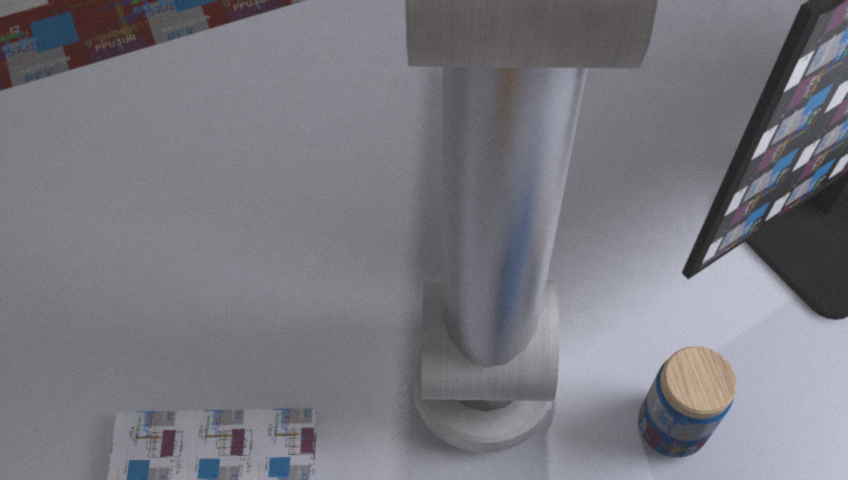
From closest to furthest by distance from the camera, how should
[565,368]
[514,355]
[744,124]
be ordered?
[514,355], [565,368], [744,124]

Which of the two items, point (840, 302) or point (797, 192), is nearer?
point (797, 192)

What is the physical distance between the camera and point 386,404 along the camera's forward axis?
35.59 inches

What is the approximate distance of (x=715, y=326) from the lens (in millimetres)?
938

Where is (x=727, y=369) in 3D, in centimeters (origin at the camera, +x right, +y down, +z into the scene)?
(24.5, 10.4, 79.7)

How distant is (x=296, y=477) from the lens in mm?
856

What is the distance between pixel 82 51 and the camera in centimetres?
191.2

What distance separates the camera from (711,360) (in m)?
0.802

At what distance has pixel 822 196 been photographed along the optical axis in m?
0.976

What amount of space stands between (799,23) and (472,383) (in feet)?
1.221

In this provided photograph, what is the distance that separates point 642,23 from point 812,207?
2.091 feet

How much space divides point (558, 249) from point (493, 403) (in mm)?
202

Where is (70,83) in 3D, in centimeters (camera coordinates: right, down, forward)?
(-39.2, -17.4, 109.7)

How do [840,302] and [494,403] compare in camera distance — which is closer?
[494,403]

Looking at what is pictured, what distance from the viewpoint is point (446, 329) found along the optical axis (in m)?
0.775

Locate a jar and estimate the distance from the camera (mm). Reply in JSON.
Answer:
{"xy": [687, 401], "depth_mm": 784}

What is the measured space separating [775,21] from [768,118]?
0.556 metres

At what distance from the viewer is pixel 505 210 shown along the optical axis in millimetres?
580
